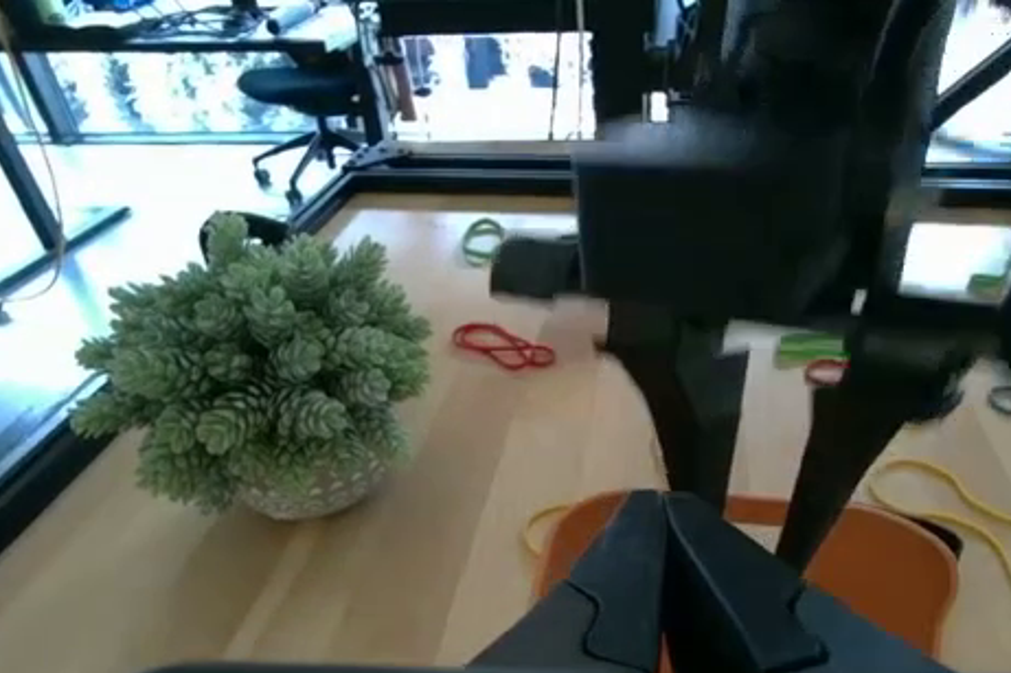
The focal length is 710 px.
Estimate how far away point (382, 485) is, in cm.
39.4
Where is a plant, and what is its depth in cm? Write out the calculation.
Location: (259, 358)
Edges: (93, 339), (410, 396)
Span in pixels = sqrt((410 - 93)^2 + (396 - 339)^2) = 322 px
Actual span: about 13.5 cm
Distance from the camera = focal length * actual span / span in pixels = 710 * 13.5 / 322 = 29.8 cm
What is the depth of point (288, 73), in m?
2.821
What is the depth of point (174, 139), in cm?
366.4
